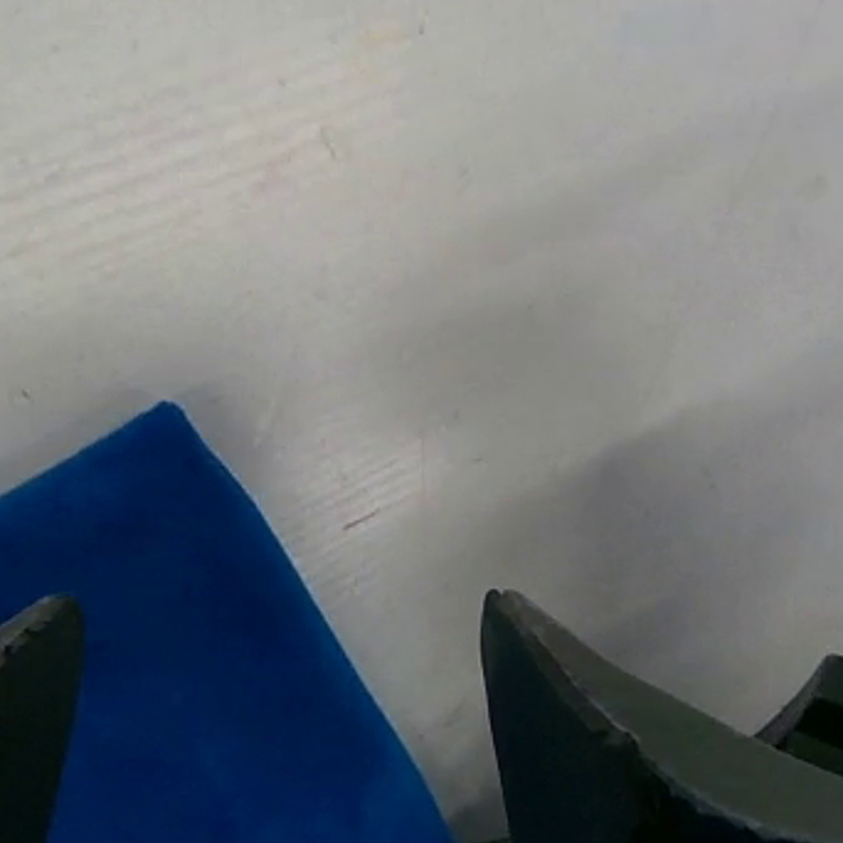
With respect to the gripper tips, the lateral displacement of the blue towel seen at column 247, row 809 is 1.3 cm left.
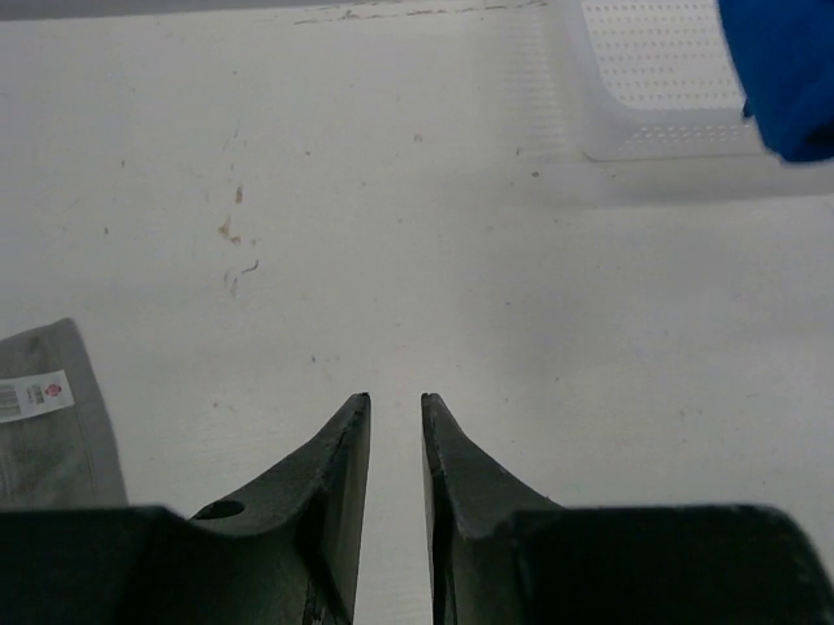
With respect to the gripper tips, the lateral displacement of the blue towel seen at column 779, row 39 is 12.9 cm right.
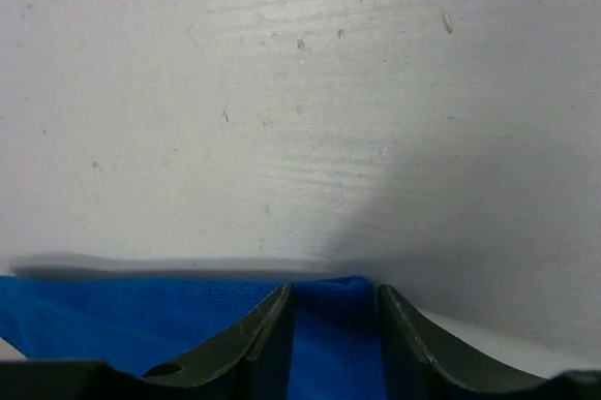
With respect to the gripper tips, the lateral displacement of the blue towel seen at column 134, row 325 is 10.8 cm left.
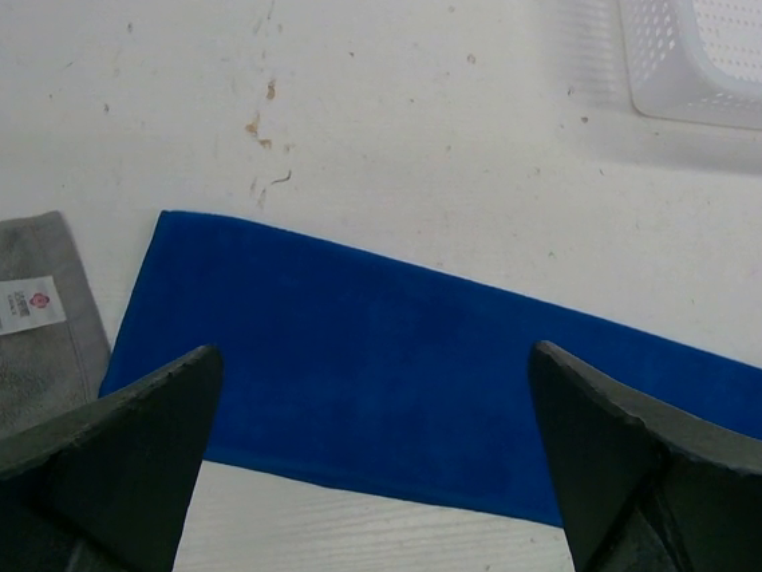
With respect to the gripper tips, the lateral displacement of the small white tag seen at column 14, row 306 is 20.8 cm left.
